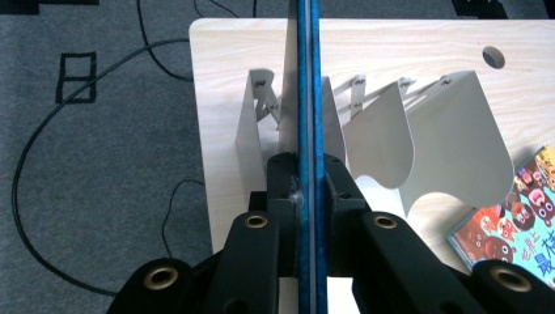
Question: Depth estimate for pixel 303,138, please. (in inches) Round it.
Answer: The camera is 4 in from pixel 303,138.

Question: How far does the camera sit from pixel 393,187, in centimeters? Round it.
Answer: It's about 28 cm away.

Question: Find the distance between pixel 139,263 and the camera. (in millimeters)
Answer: The depth is 877 mm.

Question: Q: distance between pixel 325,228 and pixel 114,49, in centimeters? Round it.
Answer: They're about 121 cm apart.

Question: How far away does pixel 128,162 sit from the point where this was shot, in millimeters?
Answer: 948 mm, roughly.

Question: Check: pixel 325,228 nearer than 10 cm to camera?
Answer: Yep

